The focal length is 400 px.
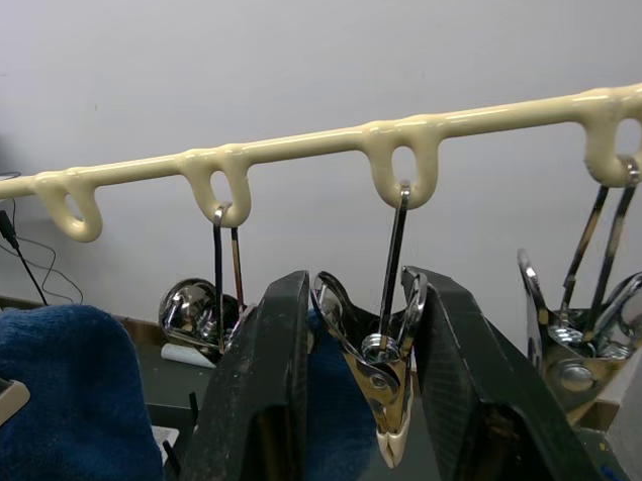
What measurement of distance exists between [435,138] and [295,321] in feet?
0.175

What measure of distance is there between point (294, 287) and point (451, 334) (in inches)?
1.28

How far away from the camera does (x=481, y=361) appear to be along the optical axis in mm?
65

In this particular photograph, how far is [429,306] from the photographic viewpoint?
0.278ft

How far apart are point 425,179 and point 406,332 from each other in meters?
0.039

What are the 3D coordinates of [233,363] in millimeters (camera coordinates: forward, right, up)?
(68, -15, -21)

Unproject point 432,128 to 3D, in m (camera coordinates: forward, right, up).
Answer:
(0.092, 0.026, 0.026)

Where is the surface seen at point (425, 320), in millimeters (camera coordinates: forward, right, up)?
(87, 23, -18)

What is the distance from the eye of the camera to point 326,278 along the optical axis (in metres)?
0.108

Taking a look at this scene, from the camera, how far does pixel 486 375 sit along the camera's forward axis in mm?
63

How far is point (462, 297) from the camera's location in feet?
0.262

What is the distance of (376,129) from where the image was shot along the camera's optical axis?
0.094 meters

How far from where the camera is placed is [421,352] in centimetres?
8.8

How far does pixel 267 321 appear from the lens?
0.075 meters

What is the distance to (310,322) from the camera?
100 millimetres
